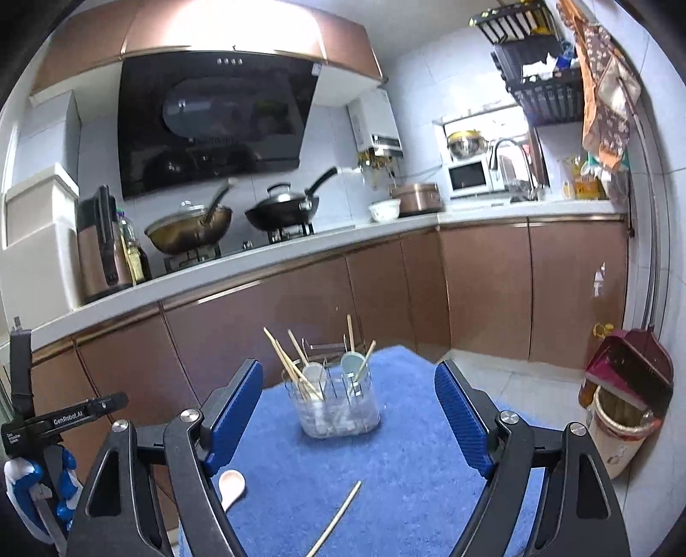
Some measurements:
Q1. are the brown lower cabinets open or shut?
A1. All shut

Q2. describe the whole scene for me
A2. A kitchen with brown cabinets, a light countertop and a dark range hood above two pans on the stove. In front is a blue cloth-covered surface with a clear basket of utensils, plus a white spoon head and a loose stick lying on the cloth. Black gripper jaws with blue pads frame the view, and a dustpan and waste bin are on the right.

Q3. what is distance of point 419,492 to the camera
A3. roughly 27 cm

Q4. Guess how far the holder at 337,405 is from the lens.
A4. roughly 40 cm

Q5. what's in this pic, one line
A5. A gripper's view of a home kitchen, with a utensil basket on a blue cloth in front of brown cabinets and a stove.

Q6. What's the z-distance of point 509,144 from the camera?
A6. roughly 117 cm

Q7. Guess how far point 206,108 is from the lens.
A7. roughly 69 cm

